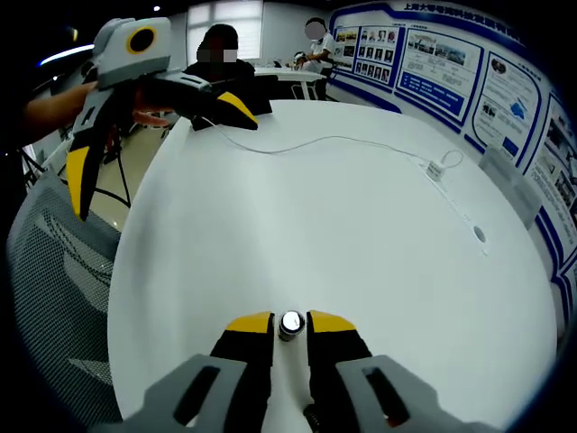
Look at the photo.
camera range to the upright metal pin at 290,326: 9.9 cm
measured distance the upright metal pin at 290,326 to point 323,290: 7.7 cm
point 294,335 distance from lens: 10.5 cm
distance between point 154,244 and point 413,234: 33.4 cm
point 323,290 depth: 17.0 cm
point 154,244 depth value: 18.3 cm
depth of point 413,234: 22.3 cm
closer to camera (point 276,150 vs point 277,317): Point 277,317
